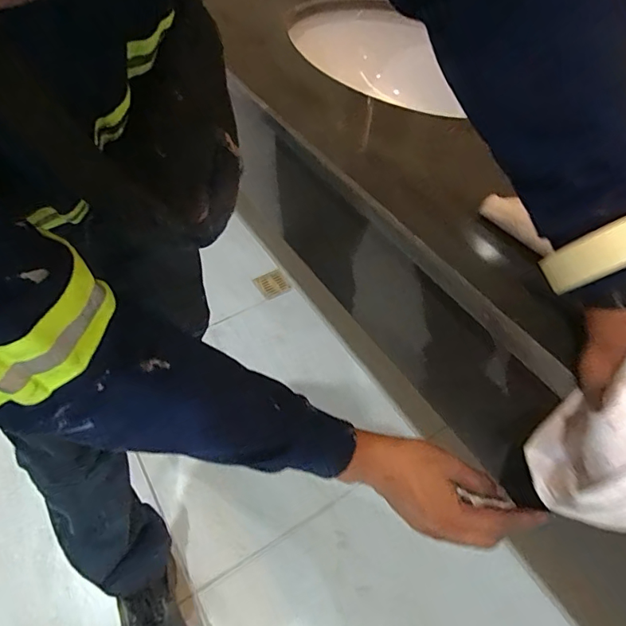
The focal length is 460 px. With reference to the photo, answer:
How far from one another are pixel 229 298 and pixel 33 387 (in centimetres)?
122.4

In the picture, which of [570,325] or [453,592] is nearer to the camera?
[570,325]

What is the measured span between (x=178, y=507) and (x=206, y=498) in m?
0.07

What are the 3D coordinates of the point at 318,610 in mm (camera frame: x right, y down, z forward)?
(10, 594, 918)

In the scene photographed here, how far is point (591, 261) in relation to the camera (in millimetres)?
301

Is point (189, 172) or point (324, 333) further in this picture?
point (324, 333)

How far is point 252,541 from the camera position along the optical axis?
3.278ft

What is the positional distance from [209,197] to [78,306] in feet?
0.57

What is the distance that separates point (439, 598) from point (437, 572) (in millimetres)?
44

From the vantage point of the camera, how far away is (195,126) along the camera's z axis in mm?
405

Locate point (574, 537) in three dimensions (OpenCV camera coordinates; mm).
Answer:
(548, 469, 962)

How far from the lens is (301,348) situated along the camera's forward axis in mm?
1446

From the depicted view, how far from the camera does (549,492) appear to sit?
0.31m

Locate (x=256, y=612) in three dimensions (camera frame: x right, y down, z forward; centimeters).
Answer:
(-11.4, 59.8, 91.8)

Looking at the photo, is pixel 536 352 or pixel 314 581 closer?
pixel 536 352

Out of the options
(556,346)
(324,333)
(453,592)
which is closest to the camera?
(556,346)

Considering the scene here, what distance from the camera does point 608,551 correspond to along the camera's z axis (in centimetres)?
93.3

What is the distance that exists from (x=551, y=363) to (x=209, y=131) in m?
0.34

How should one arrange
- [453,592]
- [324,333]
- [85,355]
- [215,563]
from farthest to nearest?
[324,333] → [215,563] → [453,592] → [85,355]

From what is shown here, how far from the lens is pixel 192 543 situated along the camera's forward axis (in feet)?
3.29

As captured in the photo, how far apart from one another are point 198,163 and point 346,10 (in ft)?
1.89

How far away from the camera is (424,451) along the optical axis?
1.333ft

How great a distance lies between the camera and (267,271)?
1542mm
